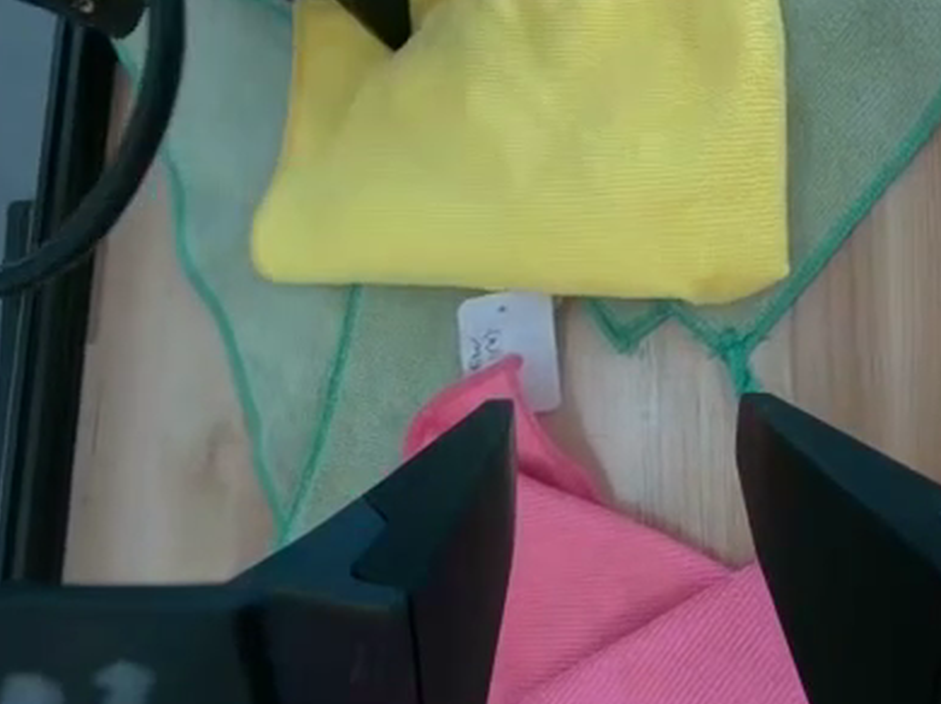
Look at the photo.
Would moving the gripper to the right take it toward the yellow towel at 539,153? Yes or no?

no

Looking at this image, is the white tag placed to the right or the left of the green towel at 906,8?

left

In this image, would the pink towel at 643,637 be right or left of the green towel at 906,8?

left

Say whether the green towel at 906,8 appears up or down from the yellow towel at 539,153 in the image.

up

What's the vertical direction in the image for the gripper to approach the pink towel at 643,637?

down

